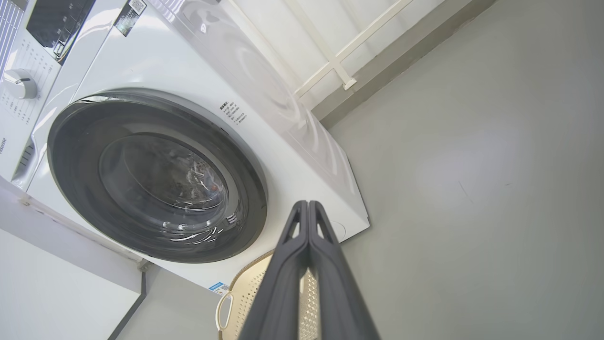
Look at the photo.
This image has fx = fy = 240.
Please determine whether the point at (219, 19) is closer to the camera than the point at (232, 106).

no

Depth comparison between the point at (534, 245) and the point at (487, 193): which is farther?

the point at (487, 193)

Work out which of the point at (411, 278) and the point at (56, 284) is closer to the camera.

the point at (411, 278)

